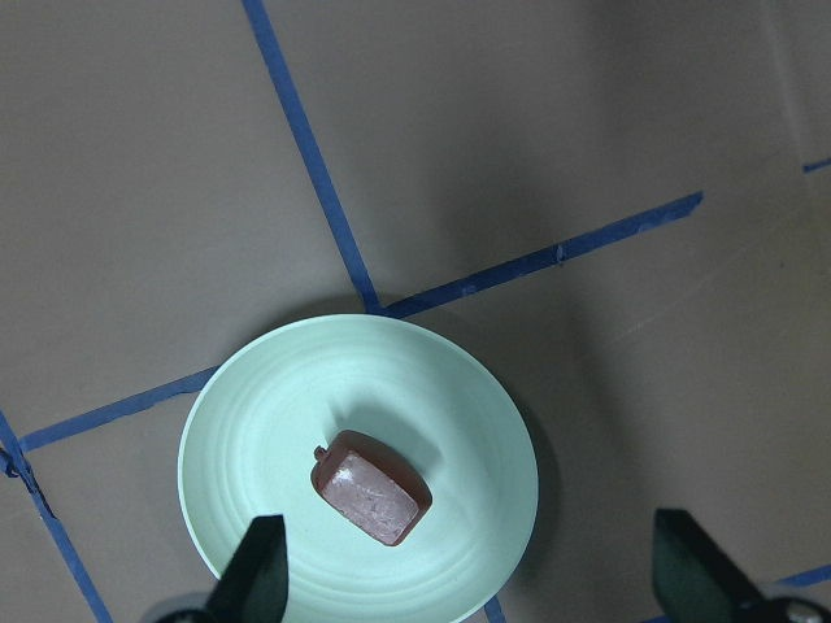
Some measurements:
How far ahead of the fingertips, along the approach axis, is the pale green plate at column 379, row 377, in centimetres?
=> Approximately 18.0 cm.
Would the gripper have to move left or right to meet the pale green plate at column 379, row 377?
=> The pale green plate at column 379, row 377? left.
